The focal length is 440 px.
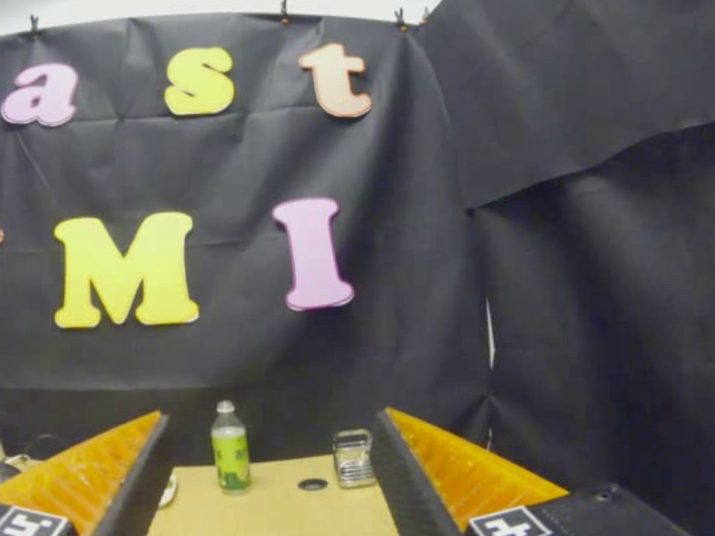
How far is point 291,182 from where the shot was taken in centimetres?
113.3

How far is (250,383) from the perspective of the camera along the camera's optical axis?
3.262 feet

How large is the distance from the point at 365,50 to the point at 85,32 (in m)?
0.939

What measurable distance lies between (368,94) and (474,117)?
1.136 ft

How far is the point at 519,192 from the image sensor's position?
1000 mm

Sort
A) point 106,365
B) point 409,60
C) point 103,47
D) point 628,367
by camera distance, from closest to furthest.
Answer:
point 628,367, point 106,365, point 103,47, point 409,60

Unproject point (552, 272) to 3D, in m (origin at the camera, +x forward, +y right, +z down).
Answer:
(0.925, 0.451, 0.015)

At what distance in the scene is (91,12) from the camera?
106.5cm

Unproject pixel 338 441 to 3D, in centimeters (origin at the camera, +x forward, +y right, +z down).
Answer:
(77.6, -2.2, 38.0)

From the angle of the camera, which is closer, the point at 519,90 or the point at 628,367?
the point at 628,367

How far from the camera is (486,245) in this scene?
1.148m

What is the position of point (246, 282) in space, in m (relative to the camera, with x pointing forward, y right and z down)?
(1.042, -0.273, 0.041)

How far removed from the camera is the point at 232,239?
1061 mm

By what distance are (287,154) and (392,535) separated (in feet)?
3.398

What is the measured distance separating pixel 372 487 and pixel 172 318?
0.642 metres

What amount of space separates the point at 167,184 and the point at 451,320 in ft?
2.847

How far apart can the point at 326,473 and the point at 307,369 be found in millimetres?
327

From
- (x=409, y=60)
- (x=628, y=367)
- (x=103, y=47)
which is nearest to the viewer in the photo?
(x=628, y=367)

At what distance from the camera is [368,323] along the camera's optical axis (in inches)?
43.76

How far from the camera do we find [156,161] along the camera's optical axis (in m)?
1.042

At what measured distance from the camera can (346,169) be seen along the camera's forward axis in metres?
1.157

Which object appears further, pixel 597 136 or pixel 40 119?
pixel 40 119

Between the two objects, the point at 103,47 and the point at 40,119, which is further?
the point at 103,47
